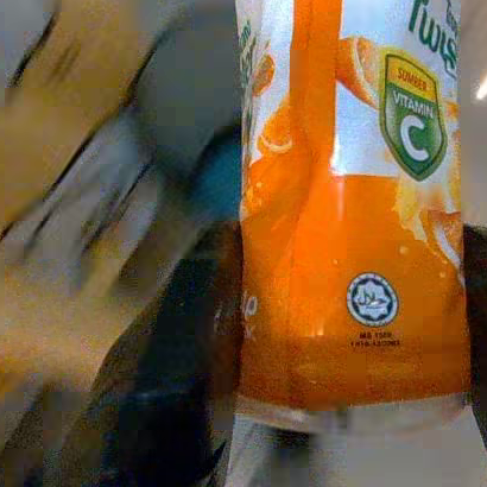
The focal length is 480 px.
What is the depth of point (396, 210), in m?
0.08
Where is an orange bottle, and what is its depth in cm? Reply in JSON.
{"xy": [350, 171], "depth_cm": 8.1}
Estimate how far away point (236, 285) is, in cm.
7.8
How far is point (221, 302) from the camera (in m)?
0.07
